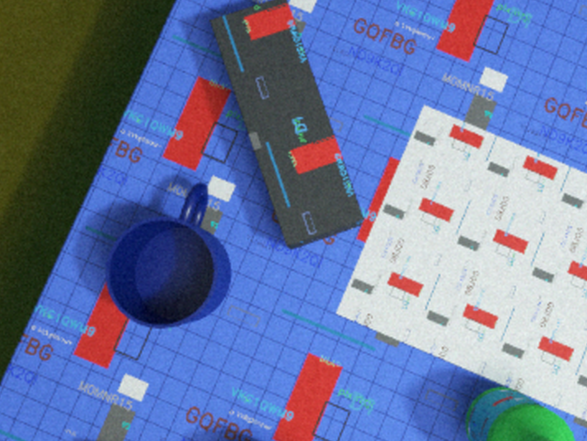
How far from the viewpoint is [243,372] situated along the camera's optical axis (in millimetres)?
721

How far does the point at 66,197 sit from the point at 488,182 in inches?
26.96

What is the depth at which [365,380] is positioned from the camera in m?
0.71

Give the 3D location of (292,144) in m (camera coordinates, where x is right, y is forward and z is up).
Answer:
(-0.001, 0.665, 0.064)

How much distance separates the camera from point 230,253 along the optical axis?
0.73m

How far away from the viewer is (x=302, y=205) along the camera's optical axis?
660 millimetres

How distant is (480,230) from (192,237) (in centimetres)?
26.5

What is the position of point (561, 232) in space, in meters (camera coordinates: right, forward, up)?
(0.248, 0.716, -0.011)

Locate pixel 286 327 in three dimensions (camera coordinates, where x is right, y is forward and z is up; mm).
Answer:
(-6, 722, -97)

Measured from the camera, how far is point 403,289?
0.72 m

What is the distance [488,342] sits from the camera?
711 mm

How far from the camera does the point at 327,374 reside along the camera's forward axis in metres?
0.72

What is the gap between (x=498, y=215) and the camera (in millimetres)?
720

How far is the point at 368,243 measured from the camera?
724mm
